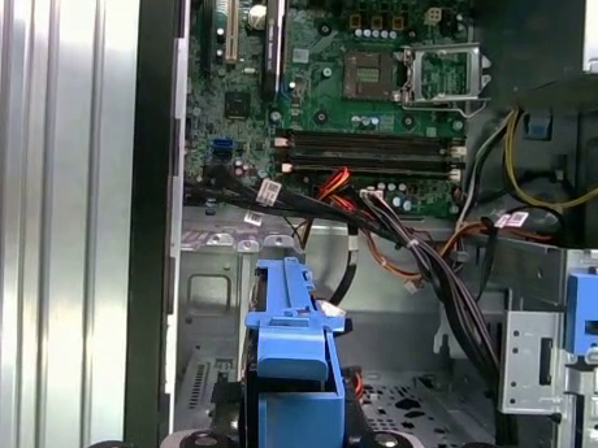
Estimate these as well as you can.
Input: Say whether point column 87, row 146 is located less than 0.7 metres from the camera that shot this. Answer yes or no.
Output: yes
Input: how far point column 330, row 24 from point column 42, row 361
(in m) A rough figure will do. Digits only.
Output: 0.38
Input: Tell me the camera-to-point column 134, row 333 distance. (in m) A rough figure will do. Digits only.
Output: 0.27
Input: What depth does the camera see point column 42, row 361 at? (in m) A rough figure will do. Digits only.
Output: 0.44
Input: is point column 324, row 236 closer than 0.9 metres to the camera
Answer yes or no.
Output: yes
